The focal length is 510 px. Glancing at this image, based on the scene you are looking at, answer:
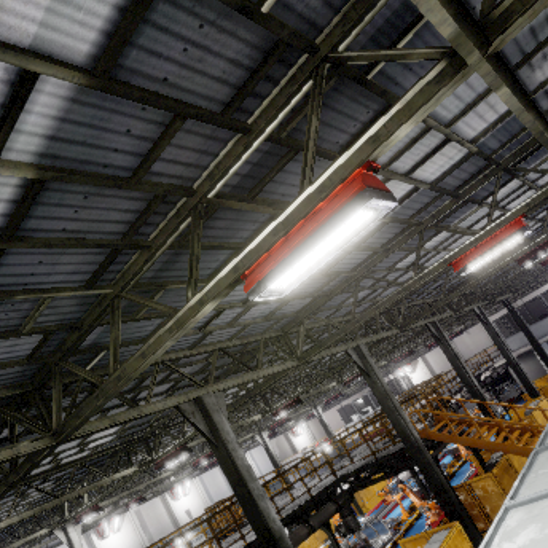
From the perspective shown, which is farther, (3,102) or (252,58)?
(252,58)

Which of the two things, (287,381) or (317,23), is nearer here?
(317,23)

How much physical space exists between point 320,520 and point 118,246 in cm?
1445

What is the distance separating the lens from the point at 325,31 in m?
4.96

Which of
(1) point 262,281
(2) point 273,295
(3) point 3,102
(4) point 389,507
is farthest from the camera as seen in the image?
(4) point 389,507

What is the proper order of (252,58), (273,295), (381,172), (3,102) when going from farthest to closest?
(381,172) > (273,295) > (252,58) > (3,102)

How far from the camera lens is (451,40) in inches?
151

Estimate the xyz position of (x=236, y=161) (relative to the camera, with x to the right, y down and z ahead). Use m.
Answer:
(-0.41, -1.13, 5.61)

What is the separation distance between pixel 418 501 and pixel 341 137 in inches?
789

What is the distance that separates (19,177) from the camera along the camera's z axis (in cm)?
435

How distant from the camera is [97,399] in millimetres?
7110

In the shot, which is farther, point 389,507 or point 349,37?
point 389,507

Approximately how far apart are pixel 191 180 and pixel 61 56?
2.22 metres

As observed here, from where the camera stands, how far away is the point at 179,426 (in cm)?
1957

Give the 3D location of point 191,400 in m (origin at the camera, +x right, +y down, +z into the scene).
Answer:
(-1.75, 2.72, 10.42)

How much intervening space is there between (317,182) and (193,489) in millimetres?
46141

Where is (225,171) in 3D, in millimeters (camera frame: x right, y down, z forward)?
(-536, -1039, 5650)

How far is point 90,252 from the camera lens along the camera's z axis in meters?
5.88

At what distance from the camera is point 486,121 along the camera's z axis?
8983 mm

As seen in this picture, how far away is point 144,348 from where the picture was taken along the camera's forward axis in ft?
21.2

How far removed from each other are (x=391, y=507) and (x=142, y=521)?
22.2 metres

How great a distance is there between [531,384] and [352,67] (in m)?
27.9

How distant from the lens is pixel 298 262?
4963mm
